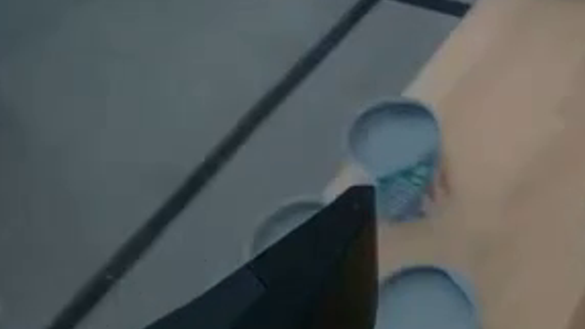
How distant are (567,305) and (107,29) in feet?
8.248

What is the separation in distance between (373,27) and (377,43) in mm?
92

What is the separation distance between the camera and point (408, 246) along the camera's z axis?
1.446 ft

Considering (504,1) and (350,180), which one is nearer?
(350,180)

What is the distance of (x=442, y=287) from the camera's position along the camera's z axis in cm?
35.8

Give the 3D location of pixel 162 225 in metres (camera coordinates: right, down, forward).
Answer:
(-0.339, 0.163, 1.943)

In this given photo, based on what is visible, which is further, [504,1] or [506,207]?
[504,1]

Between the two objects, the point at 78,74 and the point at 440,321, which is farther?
the point at 78,74

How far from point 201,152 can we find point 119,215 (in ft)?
0.928

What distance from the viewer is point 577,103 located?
46.6 centimetres

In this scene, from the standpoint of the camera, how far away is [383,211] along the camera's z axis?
1.475 feet

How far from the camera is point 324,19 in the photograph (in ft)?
7.692

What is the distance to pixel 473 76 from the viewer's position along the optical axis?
0.519 m

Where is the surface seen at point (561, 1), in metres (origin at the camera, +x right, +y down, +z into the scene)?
(0.235, -0.144, 0.542)

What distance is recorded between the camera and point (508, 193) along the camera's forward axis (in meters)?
0.440

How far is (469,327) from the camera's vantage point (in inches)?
13.34

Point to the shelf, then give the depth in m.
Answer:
[567, 125], 0.457 m

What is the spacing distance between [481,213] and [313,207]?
11.5 cm
